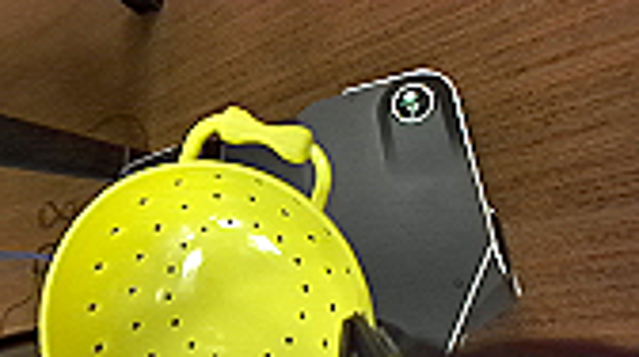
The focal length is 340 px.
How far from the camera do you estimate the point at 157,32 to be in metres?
0.987

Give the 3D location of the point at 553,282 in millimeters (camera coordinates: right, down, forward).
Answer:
(370, 165, 541)

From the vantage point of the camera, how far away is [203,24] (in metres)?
0.936

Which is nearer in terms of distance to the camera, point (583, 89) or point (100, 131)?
point (583, 89)

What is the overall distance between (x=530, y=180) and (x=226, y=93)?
711 millimetres

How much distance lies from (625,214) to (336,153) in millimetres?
449

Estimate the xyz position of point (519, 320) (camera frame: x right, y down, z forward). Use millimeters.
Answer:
(329, 235, 564)

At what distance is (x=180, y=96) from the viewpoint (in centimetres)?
94.5

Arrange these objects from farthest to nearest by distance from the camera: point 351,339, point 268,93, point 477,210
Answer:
point 268,93, point 477,210, point 351,339

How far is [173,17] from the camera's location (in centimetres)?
96.5

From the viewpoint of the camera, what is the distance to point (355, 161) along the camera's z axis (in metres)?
0.472

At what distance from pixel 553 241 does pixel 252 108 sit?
27.44 inches

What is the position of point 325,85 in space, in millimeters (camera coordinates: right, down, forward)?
(15, -209, 770)

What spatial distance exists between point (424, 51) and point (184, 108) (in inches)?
24.97

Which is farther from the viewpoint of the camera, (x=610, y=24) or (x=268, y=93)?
(x=268, y=93)

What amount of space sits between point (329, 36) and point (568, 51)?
1.541 ft

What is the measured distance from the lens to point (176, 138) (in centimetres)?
92.3

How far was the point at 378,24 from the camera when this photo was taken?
2.481 feet

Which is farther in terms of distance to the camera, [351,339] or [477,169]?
[477,169]

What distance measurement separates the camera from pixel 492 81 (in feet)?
2.039

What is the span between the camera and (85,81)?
106.6 centimetres

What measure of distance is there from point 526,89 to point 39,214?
1.418m

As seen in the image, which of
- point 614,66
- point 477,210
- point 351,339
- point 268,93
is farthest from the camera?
point 268,93
